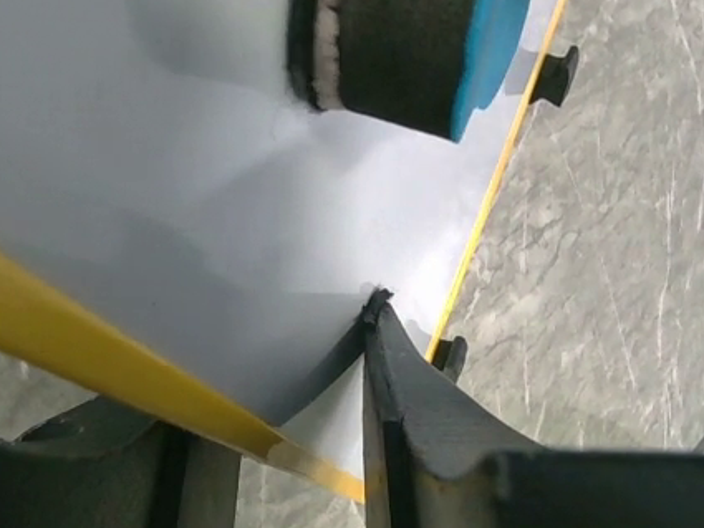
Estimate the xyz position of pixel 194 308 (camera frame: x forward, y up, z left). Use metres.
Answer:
(0.085, -0.006, 0.021)

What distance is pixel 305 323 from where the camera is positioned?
0.385ft

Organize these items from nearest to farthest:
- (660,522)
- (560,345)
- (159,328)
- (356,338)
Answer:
(660,522)
(159,328)
(356,338)
(560,345)

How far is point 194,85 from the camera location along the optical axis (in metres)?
0.072

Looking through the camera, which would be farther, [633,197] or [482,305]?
[633,197]

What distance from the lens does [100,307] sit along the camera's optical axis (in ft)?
0.229

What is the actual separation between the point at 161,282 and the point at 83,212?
1.6 cm

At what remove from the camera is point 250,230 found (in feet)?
0.301

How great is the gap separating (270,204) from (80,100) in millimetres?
37

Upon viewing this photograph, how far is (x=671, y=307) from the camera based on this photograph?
1.414 feet

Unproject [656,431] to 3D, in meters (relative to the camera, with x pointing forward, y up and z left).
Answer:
(0.422, -0.106, -0.194)

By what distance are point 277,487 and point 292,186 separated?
0.556 ft

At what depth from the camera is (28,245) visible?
0.197 feet

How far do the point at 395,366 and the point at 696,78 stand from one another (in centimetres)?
44.5

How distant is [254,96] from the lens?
0.265 ft

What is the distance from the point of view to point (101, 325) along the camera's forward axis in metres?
0.066

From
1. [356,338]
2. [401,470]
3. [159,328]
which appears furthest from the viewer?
[356,338]

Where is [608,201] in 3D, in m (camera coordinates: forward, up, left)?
(0.380, 0.037, -0.149)

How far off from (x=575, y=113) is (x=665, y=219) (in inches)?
4.63

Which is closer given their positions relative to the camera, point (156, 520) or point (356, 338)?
point (156, 520)

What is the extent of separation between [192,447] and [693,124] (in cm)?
46.2

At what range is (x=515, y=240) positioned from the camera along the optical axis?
0.325m

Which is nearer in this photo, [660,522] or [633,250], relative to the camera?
[660,522]
